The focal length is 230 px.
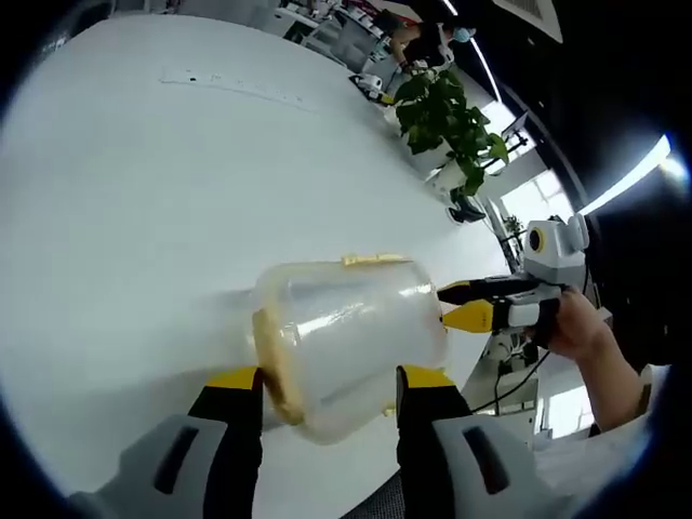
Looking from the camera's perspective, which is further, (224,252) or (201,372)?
(224,252)

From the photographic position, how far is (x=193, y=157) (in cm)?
17.6

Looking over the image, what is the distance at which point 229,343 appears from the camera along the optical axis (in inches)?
5.75

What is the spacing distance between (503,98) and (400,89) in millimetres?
5036

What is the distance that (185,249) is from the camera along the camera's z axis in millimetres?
149

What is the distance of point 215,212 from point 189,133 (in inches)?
4.40

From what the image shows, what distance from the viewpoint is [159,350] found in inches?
4.30

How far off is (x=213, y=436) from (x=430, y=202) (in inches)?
22.29

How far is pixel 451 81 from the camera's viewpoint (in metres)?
0.391

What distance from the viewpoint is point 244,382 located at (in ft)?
0.273

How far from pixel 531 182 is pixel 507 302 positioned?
4.831 meters

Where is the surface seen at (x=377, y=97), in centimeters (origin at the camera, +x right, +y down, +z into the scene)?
(12.5, -56.5, 63.8)

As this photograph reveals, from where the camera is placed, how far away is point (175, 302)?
13.0cm

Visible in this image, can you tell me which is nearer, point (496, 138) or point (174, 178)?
point (174, 178)

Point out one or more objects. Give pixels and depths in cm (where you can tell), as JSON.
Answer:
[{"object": "clear plastic container", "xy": [353, 331]}, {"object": "potted green plant", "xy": [443, 114], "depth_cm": 42.9}, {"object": "white table", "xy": [129, 195]}, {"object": "yellow latch", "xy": [373, 260]}]

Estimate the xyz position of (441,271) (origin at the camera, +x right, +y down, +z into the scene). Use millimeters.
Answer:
(188, 19, 402)

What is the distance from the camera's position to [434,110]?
0.445 metres
